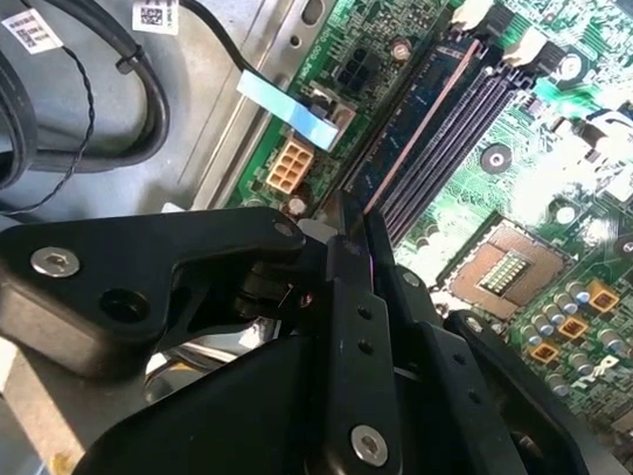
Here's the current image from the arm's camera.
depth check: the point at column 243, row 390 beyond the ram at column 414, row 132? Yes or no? No
